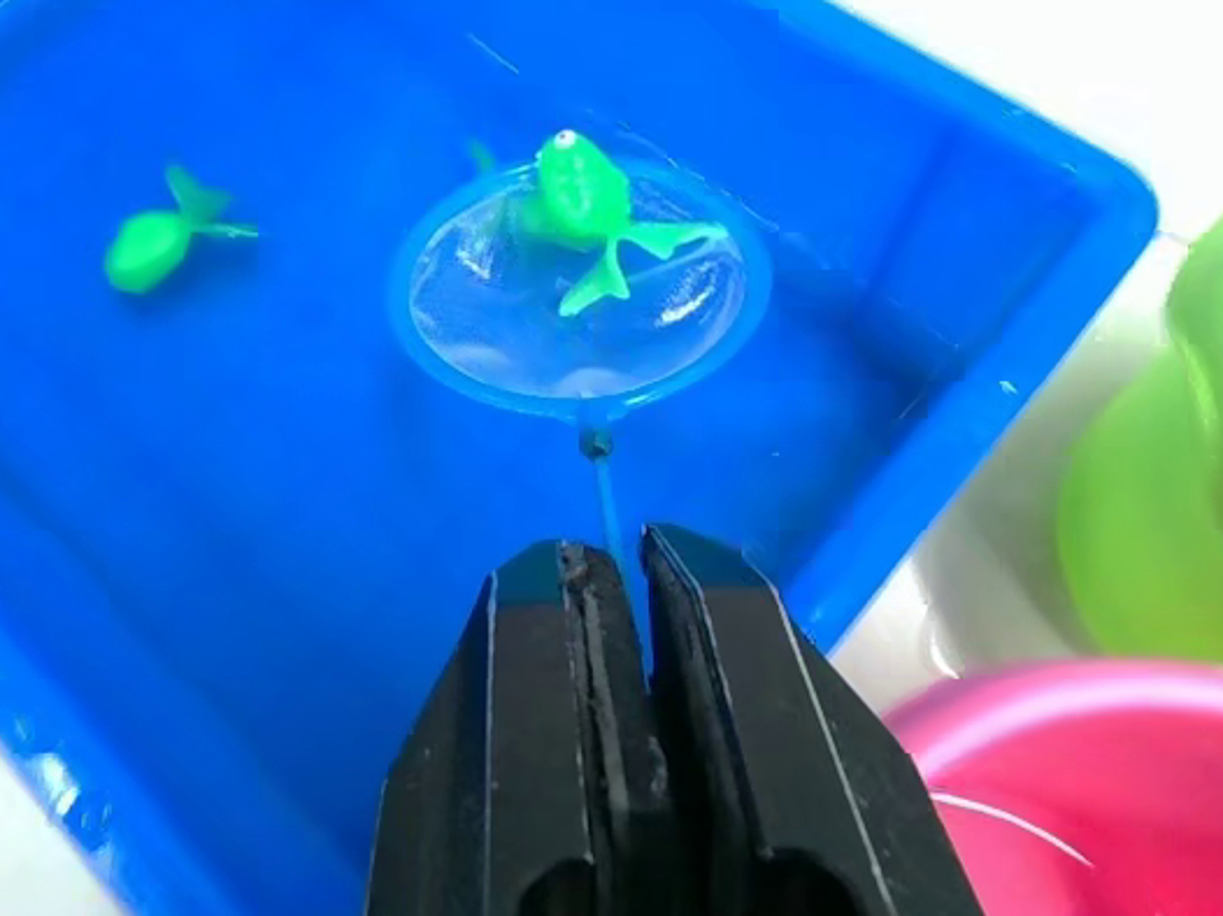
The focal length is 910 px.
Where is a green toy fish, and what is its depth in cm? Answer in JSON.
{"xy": [154, 238], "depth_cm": 21.9}
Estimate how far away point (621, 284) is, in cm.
17.4
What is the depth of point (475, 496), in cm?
20.0
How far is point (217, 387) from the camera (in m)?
0.215
